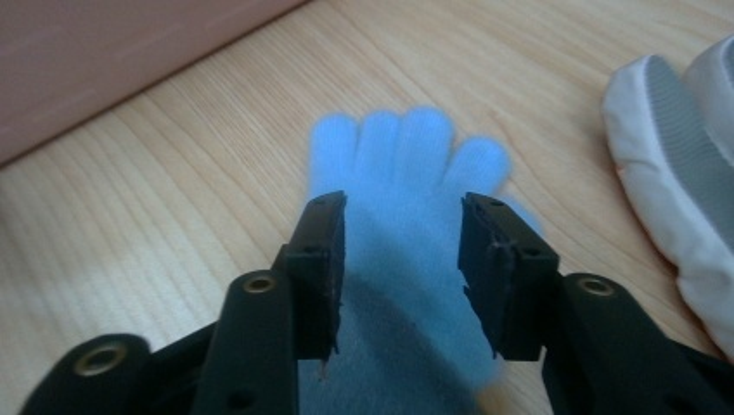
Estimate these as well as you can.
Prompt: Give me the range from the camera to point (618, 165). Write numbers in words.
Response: Five inches.

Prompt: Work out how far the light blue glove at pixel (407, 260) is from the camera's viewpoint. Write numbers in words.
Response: Four inches.

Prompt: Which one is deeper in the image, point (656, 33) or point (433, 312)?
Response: Point (656, 33).

